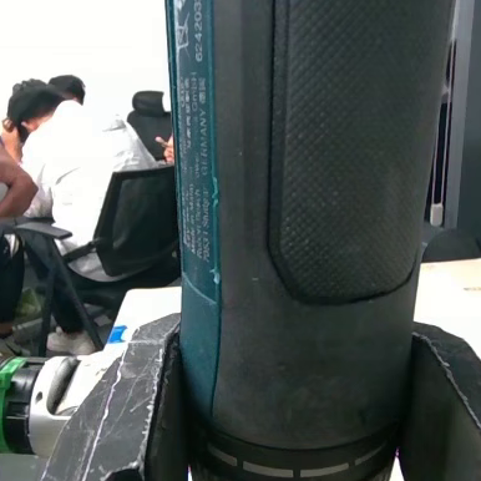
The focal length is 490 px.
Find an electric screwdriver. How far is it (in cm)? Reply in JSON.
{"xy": [308, 77], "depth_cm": 5.5}
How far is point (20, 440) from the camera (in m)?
0.266
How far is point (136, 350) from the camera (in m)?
0.077
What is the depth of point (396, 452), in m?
0.086
